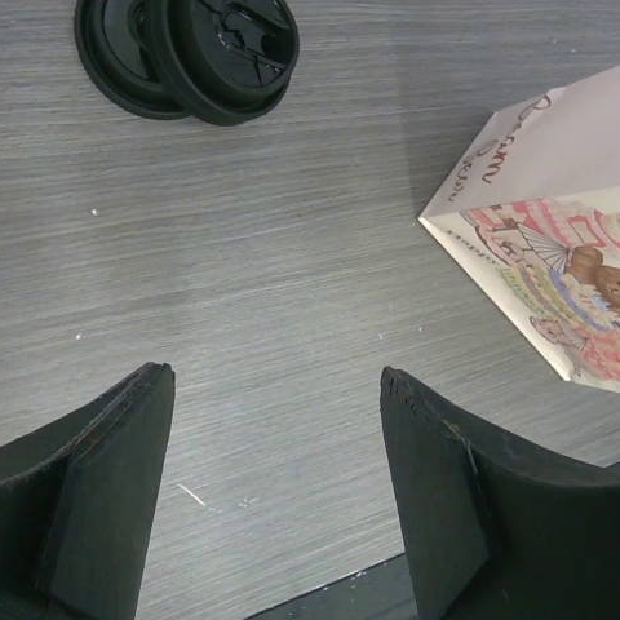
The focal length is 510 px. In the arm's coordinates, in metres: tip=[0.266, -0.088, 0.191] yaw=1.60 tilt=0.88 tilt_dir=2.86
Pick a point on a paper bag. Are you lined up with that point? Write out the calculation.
Paper bag: pixel (567, 207)
Where the gripper would land if lowered straight down: (177, 327)
Error right in the image ≈ 0.181 m
Error up in the image ≈ 0.068 m
Image right, in the arm's axes = (cos(yaw), sin(yaw)) = (cos(1.60), sin(1.60)) = (-0.029, 1.000)
Image up, in the arm's axes = (-sin(yaw), cos(yaw)) = (-1.000, -0.029)
Move = error right * image right + error up * image up = 0.181 * (-0.029, 1.000) + 0.068 * (-1.000, -0.029) = (-0.073, 0.179) m
Goal = tip + move = (0.266, -0.088) + (-0.073, 0.179) = (0.193, 0.091) m
Length of the move = sqrt((-0.073)^2 + 0.179^2) = 0.193 m
Lined up (within 0.02 m)? 0.193 >= 0.02, so no
